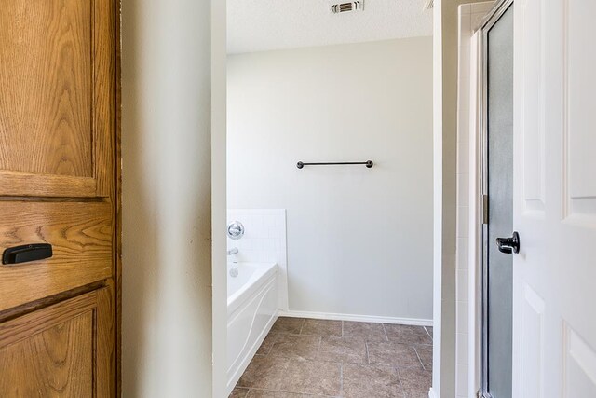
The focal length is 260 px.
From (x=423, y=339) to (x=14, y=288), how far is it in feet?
8.21

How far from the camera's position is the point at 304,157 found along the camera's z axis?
260 cm

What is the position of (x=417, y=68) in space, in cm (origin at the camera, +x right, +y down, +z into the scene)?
(109, -119, 240)

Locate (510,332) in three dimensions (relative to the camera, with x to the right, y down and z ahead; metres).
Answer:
(0.89, 0.55, 1.10)

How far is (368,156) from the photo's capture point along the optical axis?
249 cm

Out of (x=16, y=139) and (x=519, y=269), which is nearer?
(x=16, y=139)

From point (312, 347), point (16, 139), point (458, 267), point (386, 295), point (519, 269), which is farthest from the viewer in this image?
point (386, 295)

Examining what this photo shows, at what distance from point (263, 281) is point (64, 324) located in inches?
69.3

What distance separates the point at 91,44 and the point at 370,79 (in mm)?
2333

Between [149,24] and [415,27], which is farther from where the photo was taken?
[415,27]

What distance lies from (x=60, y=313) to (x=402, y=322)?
2.55m

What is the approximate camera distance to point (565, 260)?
23.7 inches

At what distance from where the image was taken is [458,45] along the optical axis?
134cm

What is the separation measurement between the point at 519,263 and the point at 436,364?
3.00 ft

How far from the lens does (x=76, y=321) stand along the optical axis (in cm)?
57

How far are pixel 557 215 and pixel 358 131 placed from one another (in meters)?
1.98

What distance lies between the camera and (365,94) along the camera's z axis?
8.16 feet

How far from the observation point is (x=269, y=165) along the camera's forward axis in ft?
8.75

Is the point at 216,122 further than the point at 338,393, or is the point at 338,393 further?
the point at 338,393

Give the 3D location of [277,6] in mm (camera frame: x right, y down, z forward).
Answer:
(-154, -1478, 2031)

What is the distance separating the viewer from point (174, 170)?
662mm

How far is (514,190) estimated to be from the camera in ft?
3.09

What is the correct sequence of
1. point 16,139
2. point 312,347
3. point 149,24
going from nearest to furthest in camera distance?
point 16,139, point 149,24, point 312,347
